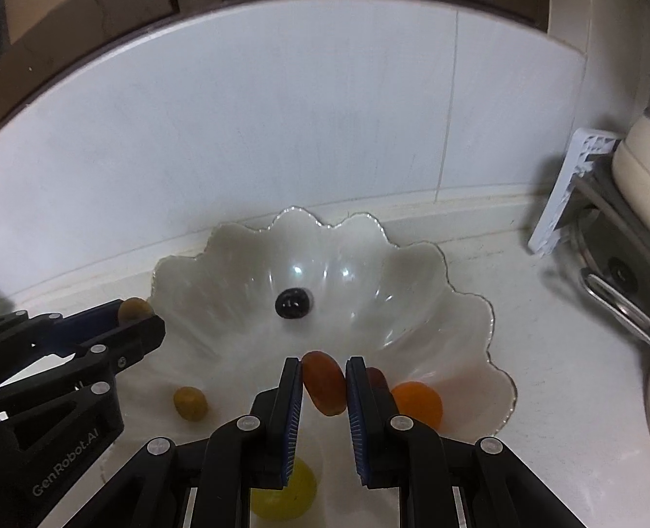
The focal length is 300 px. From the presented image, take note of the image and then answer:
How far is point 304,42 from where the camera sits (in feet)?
0.56

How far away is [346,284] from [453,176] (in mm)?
160

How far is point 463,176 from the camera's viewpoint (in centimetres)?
28.2

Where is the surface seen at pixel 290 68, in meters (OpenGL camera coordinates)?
(-0.024, 0.142, -0.183)

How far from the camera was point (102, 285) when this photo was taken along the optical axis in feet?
0.88

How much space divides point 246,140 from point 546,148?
0.33 metres

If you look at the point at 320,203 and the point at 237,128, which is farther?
the point at 320,203

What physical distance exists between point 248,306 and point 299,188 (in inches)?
4.53

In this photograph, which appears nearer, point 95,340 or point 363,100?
point 95,340

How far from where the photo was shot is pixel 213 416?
0.20 m

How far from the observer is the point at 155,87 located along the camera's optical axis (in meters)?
0.17

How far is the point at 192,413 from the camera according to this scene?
0.624 feet

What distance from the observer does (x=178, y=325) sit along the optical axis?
0.23m

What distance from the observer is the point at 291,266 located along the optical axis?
0.27 m

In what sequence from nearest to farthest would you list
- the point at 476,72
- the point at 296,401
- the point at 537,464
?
the point at 296,401 < the point at 537,464 < the point at 476,72

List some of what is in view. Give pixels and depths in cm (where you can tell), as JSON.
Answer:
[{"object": "white scalloped bowl", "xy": [232, 253], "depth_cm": 25.8}, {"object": "small brown fruit", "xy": [191, 403], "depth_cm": 19.1}, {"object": "orange fruit", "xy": [418, 403], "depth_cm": 16.2}, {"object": "yellow-green fruit", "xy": [285, 491]}, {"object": "oval red-orange fruit", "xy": [324, 382], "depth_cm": 11.1}, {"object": "dark berry", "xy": [294, 302], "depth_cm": 24.8}]

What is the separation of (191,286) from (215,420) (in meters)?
0.12

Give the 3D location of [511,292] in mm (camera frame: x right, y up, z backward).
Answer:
(198, -27, -273)
